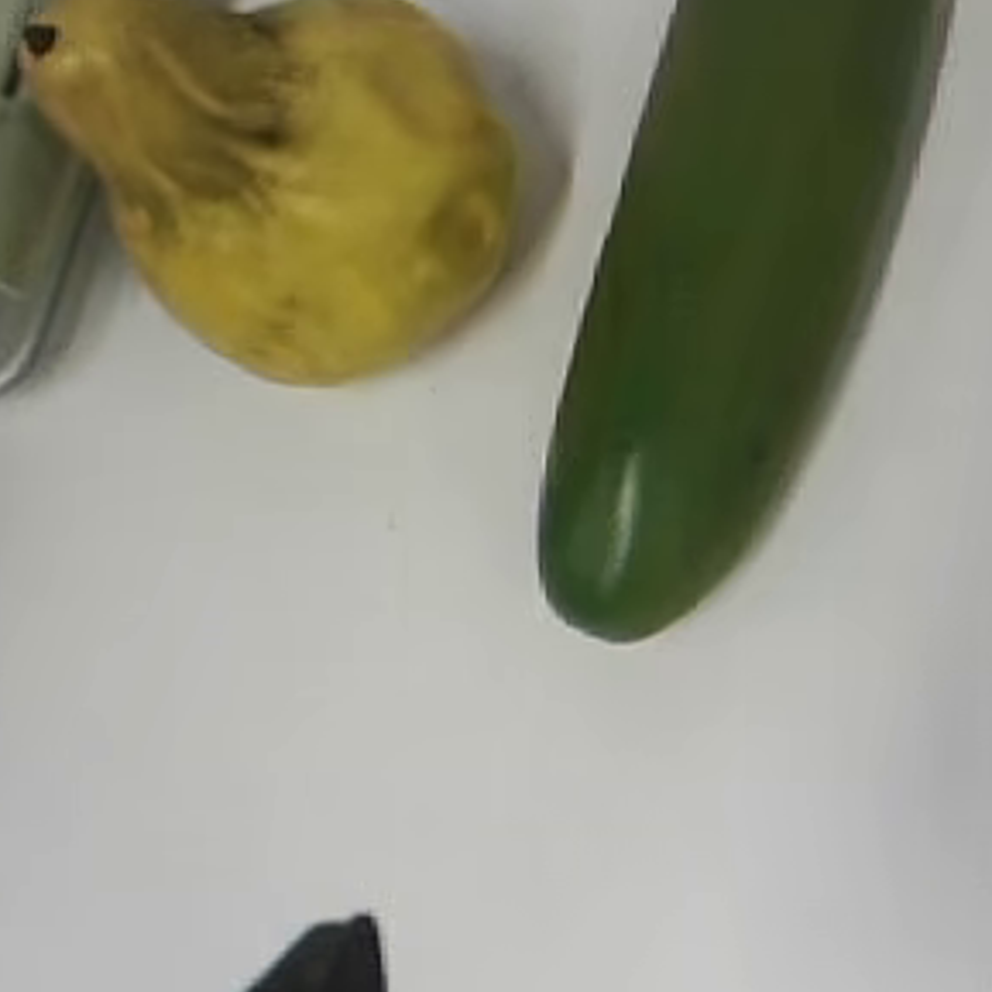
- If the cucumber and the pear were packed into a tray keeping their left-to-right order from the photo, which end would the cucumber go in, left or right?
= right
- Which arrow key, left or right, moves a cursor on this image from the cucumber toward the pear?
= left
